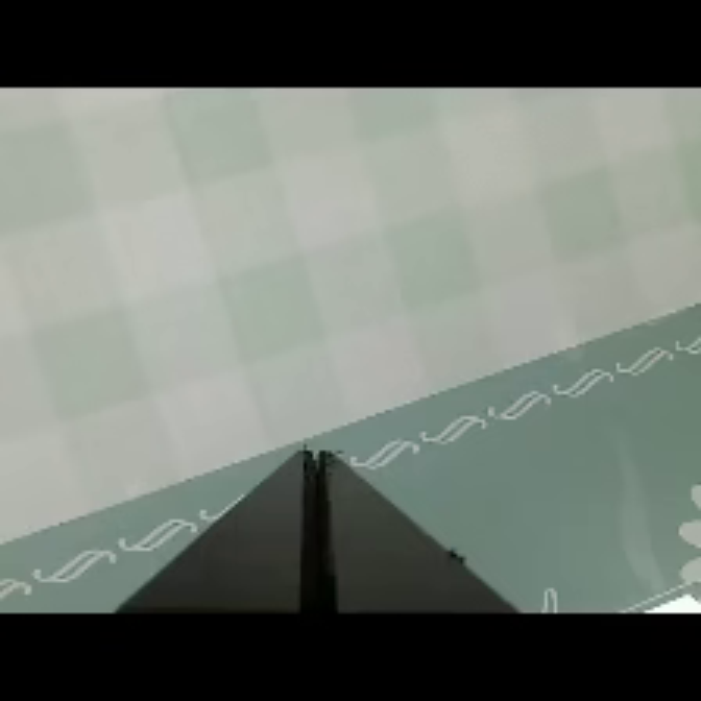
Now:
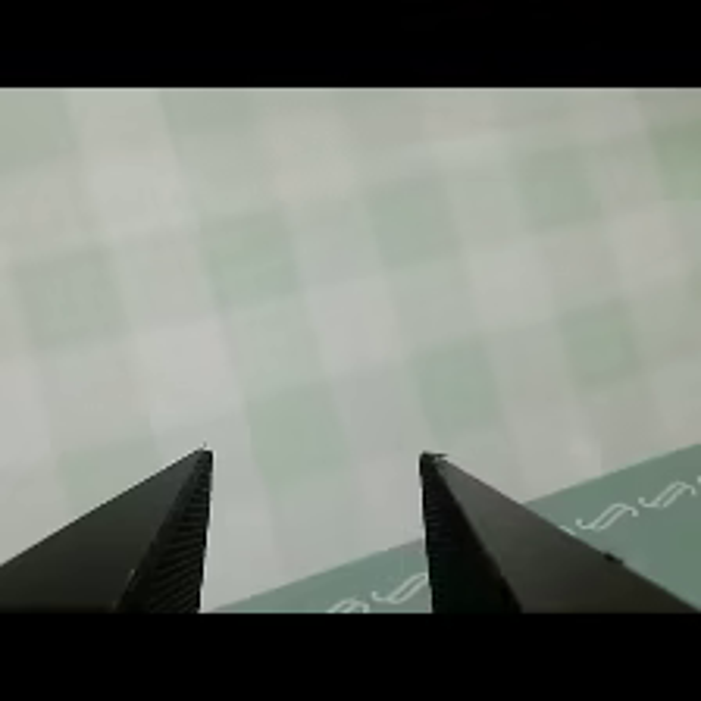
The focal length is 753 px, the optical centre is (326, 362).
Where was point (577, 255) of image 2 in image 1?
[558, 120]
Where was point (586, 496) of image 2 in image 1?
[564, 366]
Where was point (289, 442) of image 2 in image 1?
[264, 318]
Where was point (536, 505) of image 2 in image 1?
[514, 376]
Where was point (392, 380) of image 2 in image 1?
[368, 253]
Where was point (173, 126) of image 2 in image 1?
out of view
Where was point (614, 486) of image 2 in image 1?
[592, 357]
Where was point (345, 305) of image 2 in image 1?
[318, 176]
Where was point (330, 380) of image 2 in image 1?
[304, 254]
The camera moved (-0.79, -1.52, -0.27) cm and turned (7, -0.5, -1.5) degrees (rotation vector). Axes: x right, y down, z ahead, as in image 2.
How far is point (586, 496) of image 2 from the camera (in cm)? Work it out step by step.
Same point in image 1: (564, 366)
Lens distortion: small
Without the rotation = (564, 366) rotated by (-7, 0.5, 1.5) degrees = (572, 465)
Disparity in y = 465 - 496 = -31 px
Pixels from centre = 465 - 362 = 103 px
Depth = (focal length * move down - pixels from centre * move ahead) / disparity = (753 * (-1.52) - 103 * (-0.27)) / (-31) = (-1144.56 - (-27.81)) / (-31) = -1116.75 / (-31) = 36.0 cm
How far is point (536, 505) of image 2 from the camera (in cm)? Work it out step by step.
Same point in image 1: (514, 376)
Lens distortion: small
Without the rotation = (514, 376) rotated by (-7, 0.5, 1.5) degrees = (521, 474)
Disparity in y = 474 - 505 = -31 px
Pixels from centre = 474 - 362 = 112 px
Depth = (focal length * move down - pixels from centre * move ahead) / disparity = (753 * (-1.52) - 112 * (-0.27)) / (-31) = (-1144.56 - (-30.24)) / (-31) = -1114.32 / (-31) = 35.9 cm
